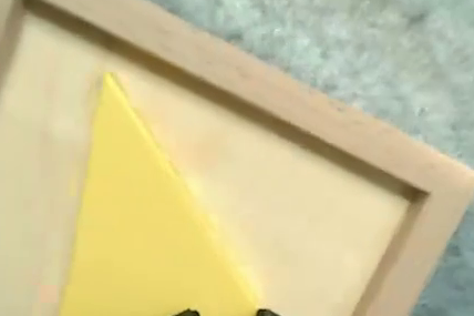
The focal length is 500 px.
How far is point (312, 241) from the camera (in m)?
0.122
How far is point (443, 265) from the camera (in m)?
0.126
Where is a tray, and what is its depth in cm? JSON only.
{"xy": [229, 71], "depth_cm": 10.9}
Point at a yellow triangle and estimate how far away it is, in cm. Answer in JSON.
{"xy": [141, 253], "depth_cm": 11.9}
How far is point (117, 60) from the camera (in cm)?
11.3
